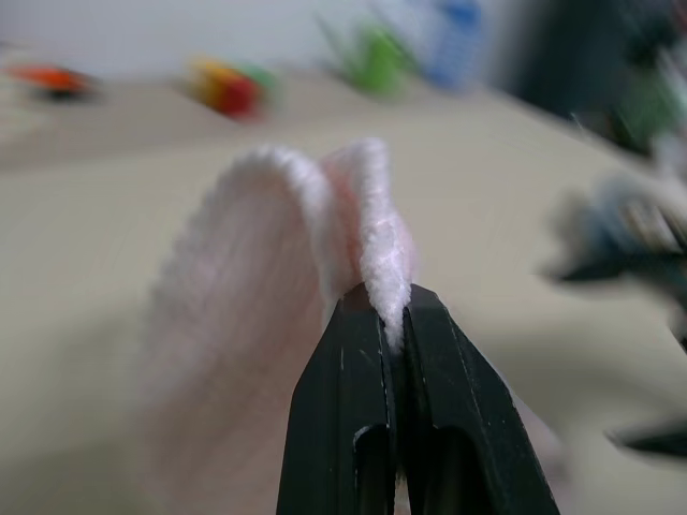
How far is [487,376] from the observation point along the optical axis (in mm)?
65

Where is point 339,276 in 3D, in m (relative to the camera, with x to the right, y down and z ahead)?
(-0.001, 0.004, 0.092)

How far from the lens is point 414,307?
0.247 ft

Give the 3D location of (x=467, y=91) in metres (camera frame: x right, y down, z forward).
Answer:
(0.246, -0.332, 0.830)

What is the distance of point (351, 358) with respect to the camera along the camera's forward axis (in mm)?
65

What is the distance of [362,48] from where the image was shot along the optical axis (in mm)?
667

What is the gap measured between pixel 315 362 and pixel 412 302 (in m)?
0.022

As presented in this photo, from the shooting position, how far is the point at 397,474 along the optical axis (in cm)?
6.7

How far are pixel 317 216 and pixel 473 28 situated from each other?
33.22 inches

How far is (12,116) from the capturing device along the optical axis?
0.384 meters

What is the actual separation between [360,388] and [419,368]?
0.010 metres

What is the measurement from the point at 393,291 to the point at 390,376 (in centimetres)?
1.7

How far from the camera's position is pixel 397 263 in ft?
0.265

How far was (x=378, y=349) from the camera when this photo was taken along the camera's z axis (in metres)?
0.067

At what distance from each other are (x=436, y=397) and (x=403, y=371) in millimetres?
10

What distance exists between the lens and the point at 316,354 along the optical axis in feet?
0.223

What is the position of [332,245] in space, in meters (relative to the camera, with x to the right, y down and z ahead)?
(-0.002, -0.003, 0.094)

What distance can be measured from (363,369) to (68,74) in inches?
22.33
